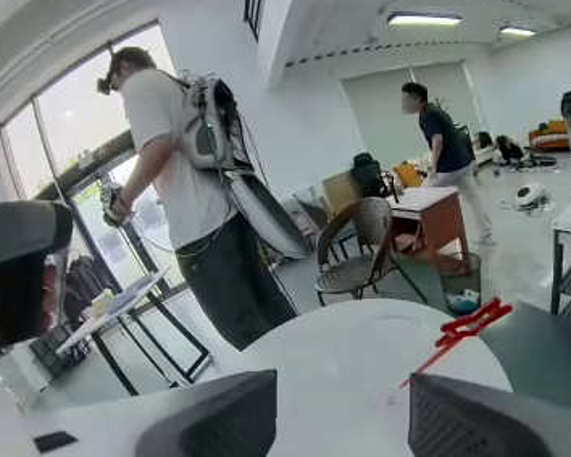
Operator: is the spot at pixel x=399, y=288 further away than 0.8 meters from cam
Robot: yes
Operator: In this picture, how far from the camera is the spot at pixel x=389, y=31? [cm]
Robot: 311.7 centimeters
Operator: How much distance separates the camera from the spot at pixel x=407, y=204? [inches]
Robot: 64.1 inches
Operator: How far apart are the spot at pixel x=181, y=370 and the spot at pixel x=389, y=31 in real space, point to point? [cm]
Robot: 493.4 centimeters
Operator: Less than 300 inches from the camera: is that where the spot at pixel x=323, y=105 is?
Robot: yes
